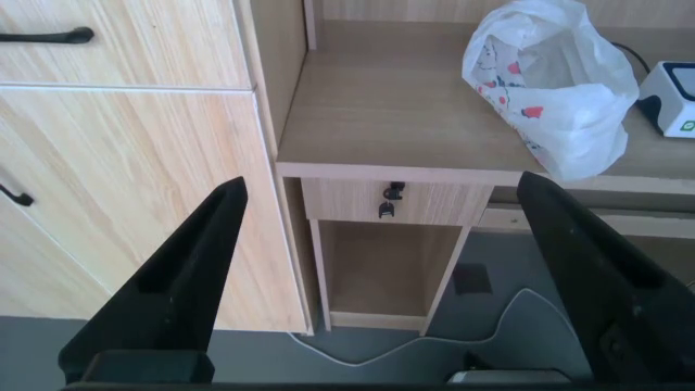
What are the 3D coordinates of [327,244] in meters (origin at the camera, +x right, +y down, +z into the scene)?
(-0.041, 0.089, 0.789)

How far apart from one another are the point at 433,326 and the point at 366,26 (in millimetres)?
804

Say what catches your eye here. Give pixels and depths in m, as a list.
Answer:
- bag [554,75]: 0.614 m

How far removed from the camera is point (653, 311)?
0.246 feet

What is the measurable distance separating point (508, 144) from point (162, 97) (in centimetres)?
46.8

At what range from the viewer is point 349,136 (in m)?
0.530

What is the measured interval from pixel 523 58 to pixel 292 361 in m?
0.904

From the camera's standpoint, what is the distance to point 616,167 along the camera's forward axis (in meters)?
0.492

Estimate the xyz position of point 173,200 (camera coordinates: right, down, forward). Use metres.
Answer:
(-0.271, -0.007, 0.560)

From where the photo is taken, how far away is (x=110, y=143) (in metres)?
0.478

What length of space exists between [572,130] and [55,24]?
1.923ft

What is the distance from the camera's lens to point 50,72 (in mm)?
403

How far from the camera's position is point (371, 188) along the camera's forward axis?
53.4 cm

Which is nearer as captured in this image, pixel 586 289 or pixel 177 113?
pixel 586 289

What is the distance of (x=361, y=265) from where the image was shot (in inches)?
40.59

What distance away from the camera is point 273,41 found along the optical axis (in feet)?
1.483

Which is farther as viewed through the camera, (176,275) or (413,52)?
(413,52)

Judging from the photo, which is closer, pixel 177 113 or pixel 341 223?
pixel 177 113
